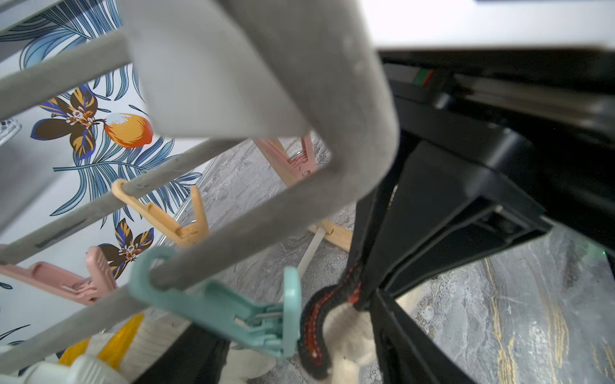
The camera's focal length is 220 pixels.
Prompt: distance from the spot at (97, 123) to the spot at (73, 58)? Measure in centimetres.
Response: Estimated: 46.3 cm.

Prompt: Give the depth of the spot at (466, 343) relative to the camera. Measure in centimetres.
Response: 25.1 cm from the camera.

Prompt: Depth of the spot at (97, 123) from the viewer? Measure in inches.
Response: 16.2 in or so.

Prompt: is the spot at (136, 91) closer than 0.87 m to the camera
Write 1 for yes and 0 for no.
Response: 1

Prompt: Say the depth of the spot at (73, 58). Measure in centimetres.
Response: The depth is 7.5 cm.

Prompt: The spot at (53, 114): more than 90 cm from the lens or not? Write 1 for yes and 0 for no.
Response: 0

